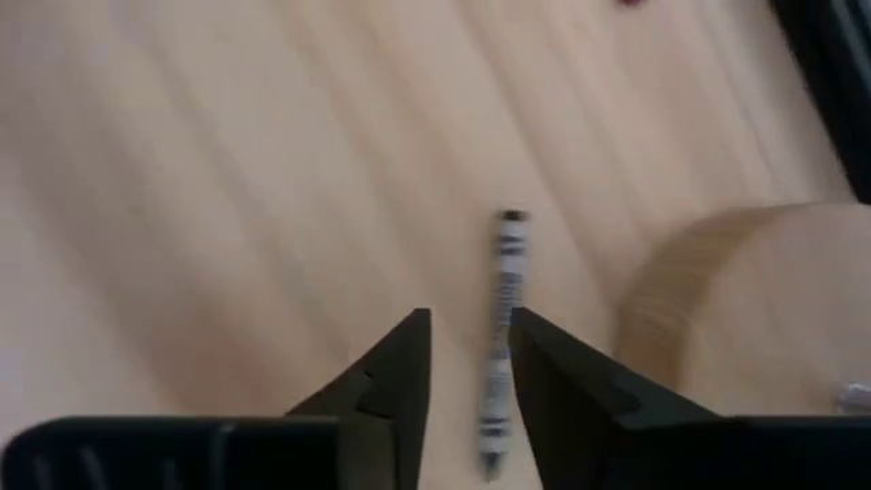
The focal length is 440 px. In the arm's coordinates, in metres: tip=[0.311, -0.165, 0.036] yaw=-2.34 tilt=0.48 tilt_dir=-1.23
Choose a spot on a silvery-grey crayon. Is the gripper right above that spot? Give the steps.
Silvery-grey crayon: at (506, 272)
Spot straight below the gripper: (436, 309)
Error right in the image ≈ 0.026 m
Error up in the image ≈ 0.012 m
Image right, in the arm's axes = (cos(yaw), sin(yaw)) = (cos(-2.34), sin(-2.34)) = (-0.696, -0.718)
Image up, in the arm's axes = (-sin(yaw), cos(yaw)) = (0.718, -0.696)
Move = error right × image right + error up × image up = 0.026 × (-0.696, -0.718) + 0.012 × (0.718, -0.696) = (-0.009, -0.027) m
New position = tip + move = (0.311, -0.165) + (-0.009, -0.027) = (0.302, -0.192) m
Length of the move = √((-0.009)² + (-0.027)²) = 0.028 m
Lined up (within 0.02 m)? 0.028 ≥ 0.02, so no
